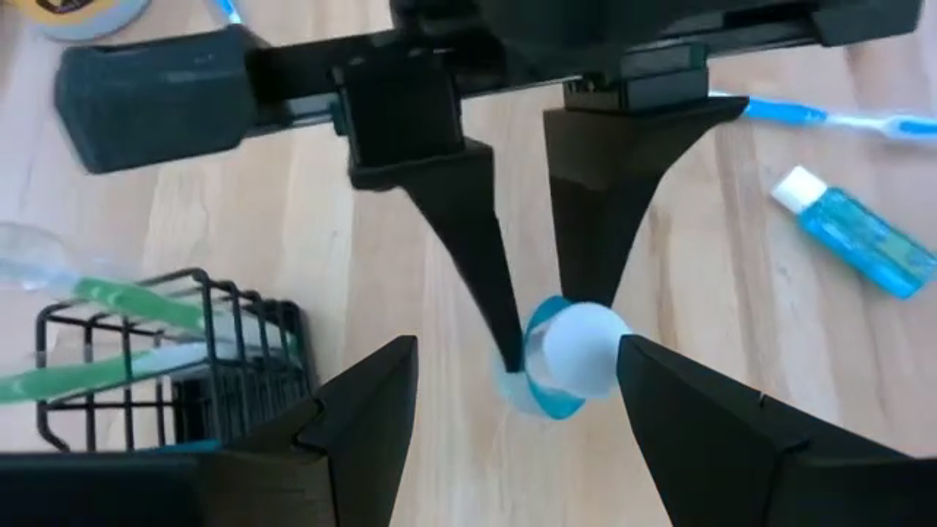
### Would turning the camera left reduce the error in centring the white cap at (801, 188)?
No

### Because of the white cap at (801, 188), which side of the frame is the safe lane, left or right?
Left

